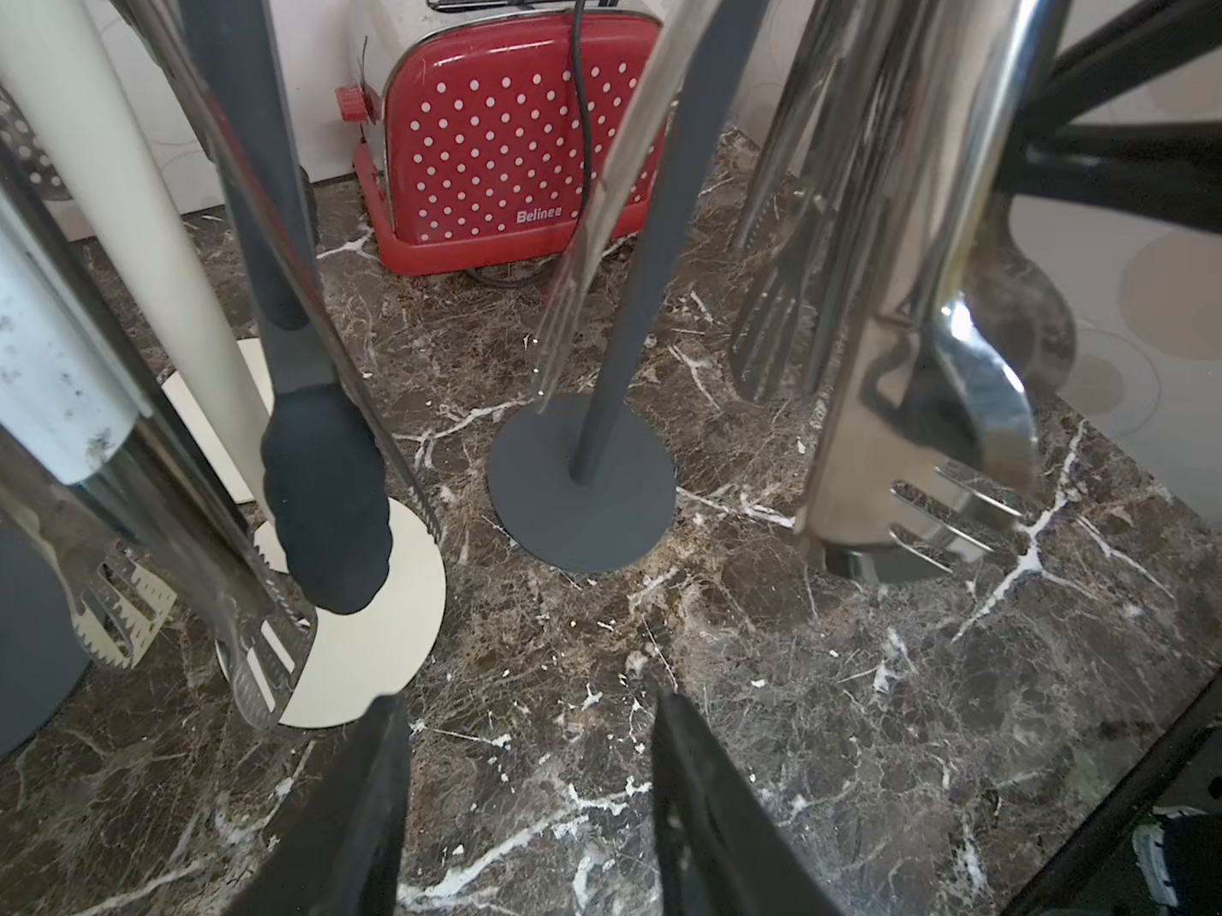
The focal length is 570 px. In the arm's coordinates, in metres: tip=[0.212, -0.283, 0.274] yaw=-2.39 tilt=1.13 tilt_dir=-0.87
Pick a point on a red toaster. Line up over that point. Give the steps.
Red toaster: at (462, 106)
Where the gripper would land: (475, 832)
Offset right in the picture ~ -0.034 m
Offset up in the picture ~ 0.397 m
Picture right, in the arm's axes = (cos(yaw), sin(yaw)) = (cos(-2.39), sin(-2.39)) = (-0.731, -0.683)
Picture up, in the arm's axes = (-sin(yaw), cos(yaw)) = (0.683, -0.731)
Move = offset right * picture right + offset up * picture up = -0.034 * (-0.731, -0.683) + 0.397 * (0.683, -0.731) = (0.296, -0.267) m
Target = tip + move = (0.212, -0.283) + (0.296, -0.267) = (0.508, -0.550) m
Length of the move = sqrt(0.296**2 + (-0.267)**2) = 0.399 m
Lined up before moving (within 0.02 m)? 0.399 >= 0.02, so no
